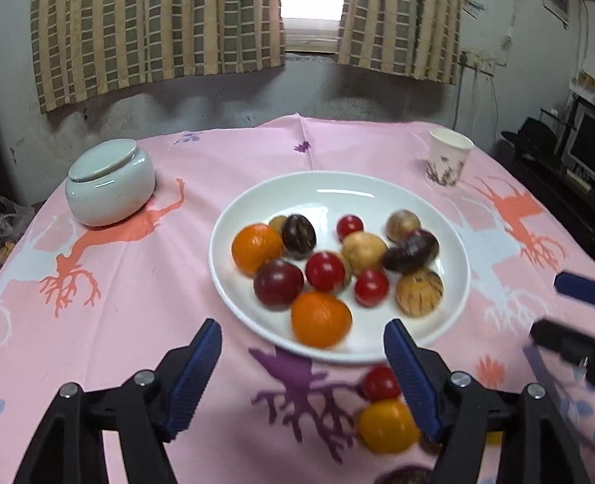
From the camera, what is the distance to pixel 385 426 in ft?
0.465

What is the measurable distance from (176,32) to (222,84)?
0.259m

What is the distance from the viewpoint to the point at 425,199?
0.373 m

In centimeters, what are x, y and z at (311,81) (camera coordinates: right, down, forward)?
(4.6, -56.2, 87.8)

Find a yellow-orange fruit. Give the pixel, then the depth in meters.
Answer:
[387,426], 0.141 meters

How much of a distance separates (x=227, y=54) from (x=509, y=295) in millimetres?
896

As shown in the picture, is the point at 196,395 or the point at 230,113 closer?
the point at 196,395

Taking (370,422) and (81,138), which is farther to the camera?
(81,138)

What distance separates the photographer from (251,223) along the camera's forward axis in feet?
1.009

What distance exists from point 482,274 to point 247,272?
256mm

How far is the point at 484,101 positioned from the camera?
951 mm

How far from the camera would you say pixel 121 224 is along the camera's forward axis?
322 mm

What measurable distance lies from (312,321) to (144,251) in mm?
207

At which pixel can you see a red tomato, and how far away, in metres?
(380,382), 0.170 metres

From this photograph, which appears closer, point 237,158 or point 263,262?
point 263,262

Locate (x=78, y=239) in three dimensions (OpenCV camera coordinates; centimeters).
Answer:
(-29.4, -0.5, 29.6)

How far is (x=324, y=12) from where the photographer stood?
74.1 cm

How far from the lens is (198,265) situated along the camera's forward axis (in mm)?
272

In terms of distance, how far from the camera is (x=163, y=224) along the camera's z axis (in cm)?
31.5

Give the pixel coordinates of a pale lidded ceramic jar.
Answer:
(111, 182)

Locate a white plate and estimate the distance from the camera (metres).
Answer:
[339, 187], 0.354 metres

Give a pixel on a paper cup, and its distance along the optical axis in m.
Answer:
(449, 159), 0.358 m
